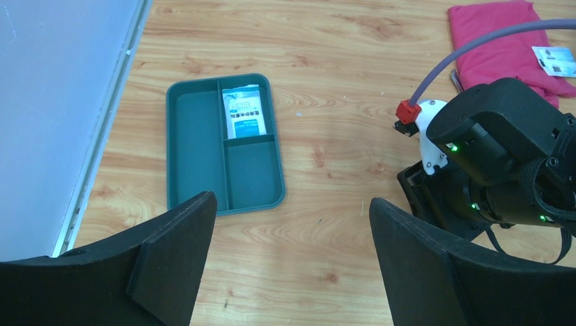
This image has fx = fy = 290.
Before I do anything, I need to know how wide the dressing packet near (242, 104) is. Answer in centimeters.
about 5.5cm
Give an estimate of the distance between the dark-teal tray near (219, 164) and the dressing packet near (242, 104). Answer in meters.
about 0.104m
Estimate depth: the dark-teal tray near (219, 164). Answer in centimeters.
about 43.2cm
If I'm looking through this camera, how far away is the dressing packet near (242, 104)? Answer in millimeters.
about 463mm
